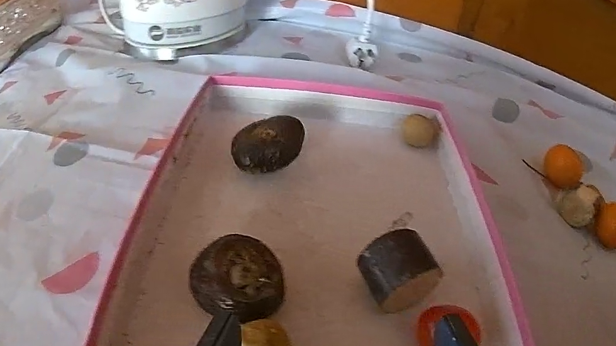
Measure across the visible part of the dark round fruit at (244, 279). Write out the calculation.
True size ≈ 4.3 cm
Opposite edges: (191, 264), (283, 290)
Size in the image = √((283 - 191)² + (290 - 264)²) = 96 px
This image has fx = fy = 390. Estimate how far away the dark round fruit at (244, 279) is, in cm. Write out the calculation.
Distance = focal length × true size / size in the image = 390 × 4.3 / 96 = 17.5 cm
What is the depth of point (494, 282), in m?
0.190
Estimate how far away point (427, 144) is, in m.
0.284
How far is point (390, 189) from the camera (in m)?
0.251
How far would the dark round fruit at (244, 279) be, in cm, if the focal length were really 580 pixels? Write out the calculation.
Distance = focal length × true size / size in the image = 580 × 4.3 / 96 = 26.0 cm
